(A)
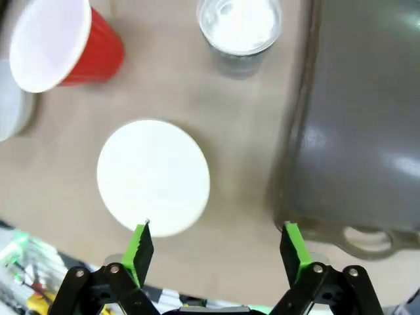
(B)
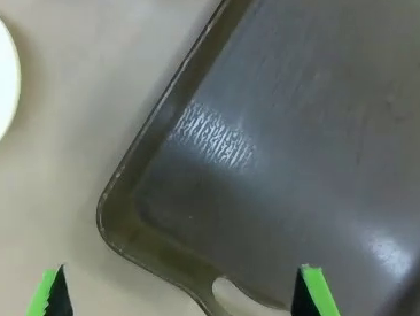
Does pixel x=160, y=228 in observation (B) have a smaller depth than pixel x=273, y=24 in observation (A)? Nope
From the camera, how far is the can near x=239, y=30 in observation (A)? About 0.13 metres
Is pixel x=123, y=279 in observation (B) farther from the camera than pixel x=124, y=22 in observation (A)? Yep
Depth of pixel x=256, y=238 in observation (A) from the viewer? About 0.27 metres
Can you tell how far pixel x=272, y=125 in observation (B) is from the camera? About 0.29 metres
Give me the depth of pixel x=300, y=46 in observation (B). About 0.28 metres
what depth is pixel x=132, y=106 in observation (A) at About 0.26 metres
